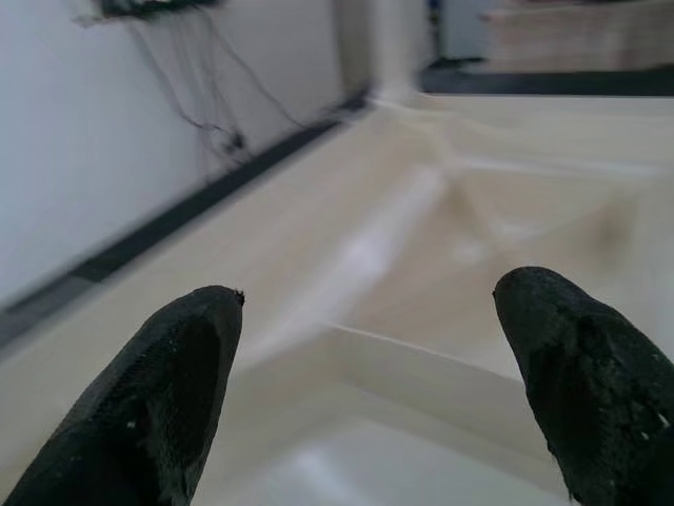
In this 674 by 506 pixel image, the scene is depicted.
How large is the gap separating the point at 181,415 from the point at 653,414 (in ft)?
0.23

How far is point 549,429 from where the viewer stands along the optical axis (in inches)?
3.03

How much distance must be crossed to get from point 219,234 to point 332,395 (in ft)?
0.46

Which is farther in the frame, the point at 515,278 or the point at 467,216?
the point at 467,216

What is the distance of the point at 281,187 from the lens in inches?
13.07

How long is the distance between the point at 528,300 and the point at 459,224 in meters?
0.20

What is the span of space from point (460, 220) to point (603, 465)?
23.0cm

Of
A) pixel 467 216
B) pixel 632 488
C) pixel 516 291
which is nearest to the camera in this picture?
pixel 632 488

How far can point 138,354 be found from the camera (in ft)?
0.23

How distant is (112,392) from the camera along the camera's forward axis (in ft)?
0.20

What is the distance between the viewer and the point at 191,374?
74 millimetres

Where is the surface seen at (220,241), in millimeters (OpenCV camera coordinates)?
(-74, -2, 282)

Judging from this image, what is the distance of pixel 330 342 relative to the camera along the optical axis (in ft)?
0.67

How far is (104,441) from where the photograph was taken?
5.8cm

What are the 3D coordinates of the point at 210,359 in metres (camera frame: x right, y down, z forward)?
(-0.023, 0.022, 0.081)

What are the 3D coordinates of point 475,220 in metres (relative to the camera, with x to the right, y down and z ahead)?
(0.093, -0.016, 0.280)

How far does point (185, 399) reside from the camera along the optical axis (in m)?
0.07

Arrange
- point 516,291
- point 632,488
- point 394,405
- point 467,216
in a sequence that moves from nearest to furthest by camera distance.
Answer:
point 632,488
point 516,291
point 394,405
point 467,216

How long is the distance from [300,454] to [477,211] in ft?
0.63

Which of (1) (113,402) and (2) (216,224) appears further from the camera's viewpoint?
(2) (216,224)

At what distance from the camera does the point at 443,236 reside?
0.28 metres

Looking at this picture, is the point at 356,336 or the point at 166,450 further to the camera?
the point at 356,336

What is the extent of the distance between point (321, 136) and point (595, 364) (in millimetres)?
443
